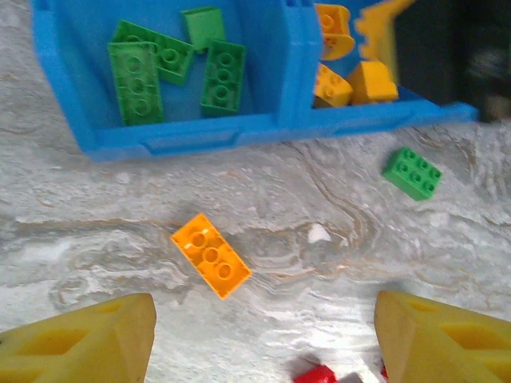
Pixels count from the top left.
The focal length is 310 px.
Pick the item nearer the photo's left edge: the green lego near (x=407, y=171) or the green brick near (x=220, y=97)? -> The green brick
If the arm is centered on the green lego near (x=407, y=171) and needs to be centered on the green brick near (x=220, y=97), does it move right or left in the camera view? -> Left
